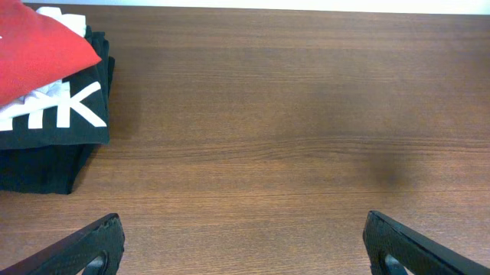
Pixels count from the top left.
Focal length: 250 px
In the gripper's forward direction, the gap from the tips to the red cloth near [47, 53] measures 27.5 cm.
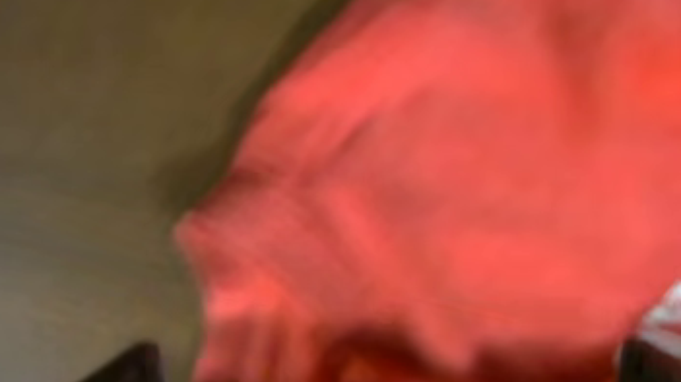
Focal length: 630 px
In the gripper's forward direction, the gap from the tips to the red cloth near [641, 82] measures 16.3 cm.
